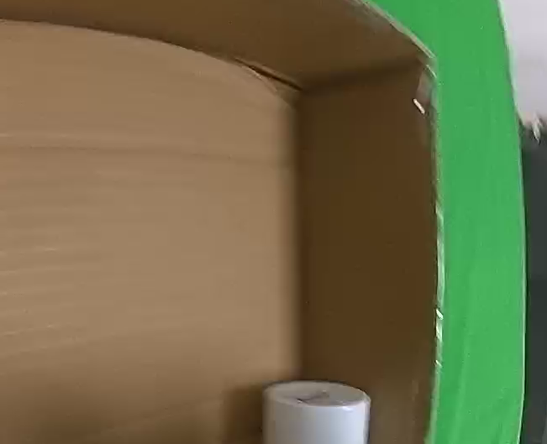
between pixel (x=39, y=194) and pixel (x=242, y=154) which is further from camera
Reply in plain English. -> Pixel (x=242, y=154) is the more distant one.
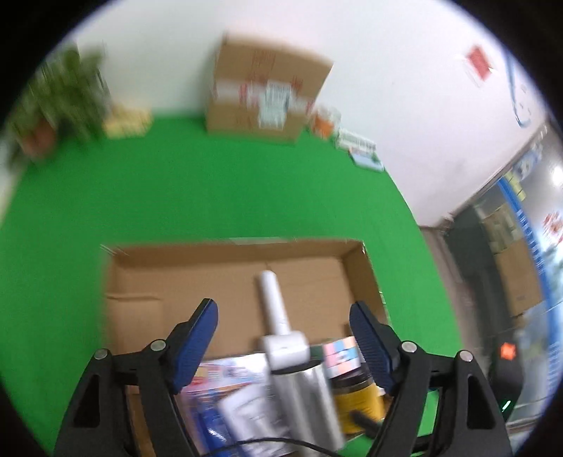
between pixel (x=244, y=82) and pixel (x=244, y=123) which is further from camera
Reply in plain English. -> Pixel (x=244, y=123) is the more distant one.
